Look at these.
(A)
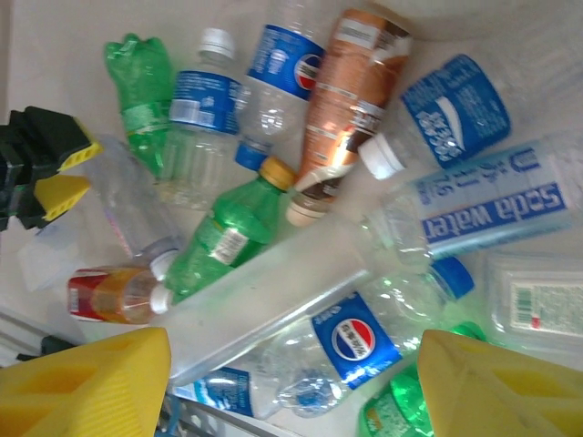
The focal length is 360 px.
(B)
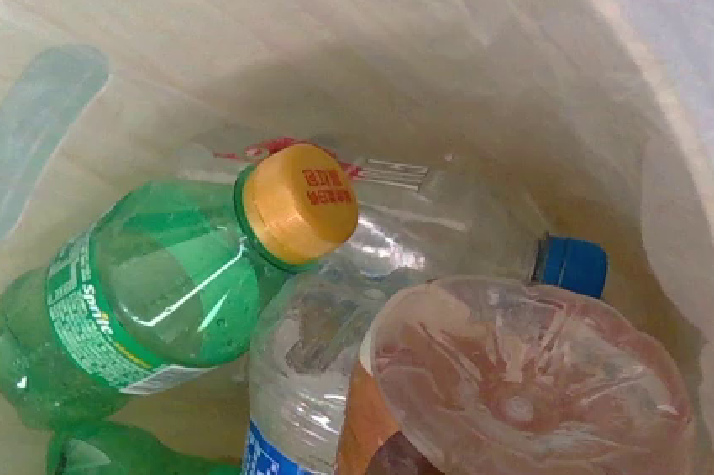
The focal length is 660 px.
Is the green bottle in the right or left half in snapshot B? Left.
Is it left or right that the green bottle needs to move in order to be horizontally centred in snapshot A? Left.
